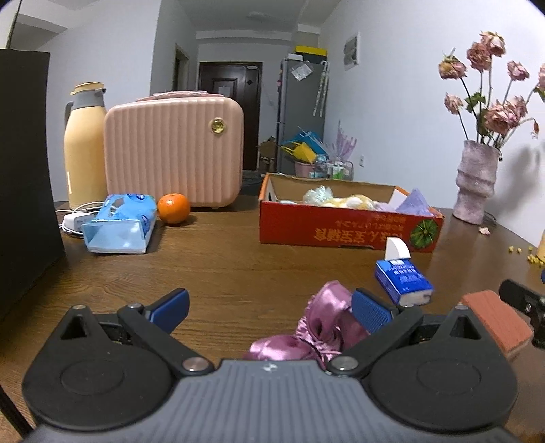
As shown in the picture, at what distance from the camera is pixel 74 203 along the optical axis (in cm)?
48.5

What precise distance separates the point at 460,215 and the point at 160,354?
814 millimetres

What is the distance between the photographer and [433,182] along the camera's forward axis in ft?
3.470

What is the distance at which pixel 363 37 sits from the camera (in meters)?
1.604

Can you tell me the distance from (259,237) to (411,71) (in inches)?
55.34

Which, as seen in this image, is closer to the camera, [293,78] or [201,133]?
[201,133]

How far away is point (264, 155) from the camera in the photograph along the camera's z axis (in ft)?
14.188

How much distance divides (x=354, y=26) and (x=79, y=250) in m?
2.614

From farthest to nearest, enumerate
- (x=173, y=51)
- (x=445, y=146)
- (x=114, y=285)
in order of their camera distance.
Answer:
(x=173, y=51)
(x=445, y=146)
(x=114, y=285)

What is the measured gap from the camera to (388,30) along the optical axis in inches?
48.26

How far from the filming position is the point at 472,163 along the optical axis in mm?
539

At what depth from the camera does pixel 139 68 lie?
6.650 feet

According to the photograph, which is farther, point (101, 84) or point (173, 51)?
point (173, 51)

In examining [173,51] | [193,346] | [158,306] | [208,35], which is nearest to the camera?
[158,306]

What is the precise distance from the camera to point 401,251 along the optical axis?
0.324 metres

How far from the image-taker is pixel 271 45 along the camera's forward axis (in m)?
3.817

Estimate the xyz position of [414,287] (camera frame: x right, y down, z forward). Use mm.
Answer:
(169, 71, 262)

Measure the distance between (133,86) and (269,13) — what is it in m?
2.280

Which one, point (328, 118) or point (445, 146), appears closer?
point (445, 146)

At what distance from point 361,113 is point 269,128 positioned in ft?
9.554

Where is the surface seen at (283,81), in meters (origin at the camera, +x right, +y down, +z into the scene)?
(0.141, -1.729, 2.675)

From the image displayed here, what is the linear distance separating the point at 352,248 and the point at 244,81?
15.275 feet

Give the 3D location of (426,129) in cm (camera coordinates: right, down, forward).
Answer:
(80.7, -50.9, 107.3)
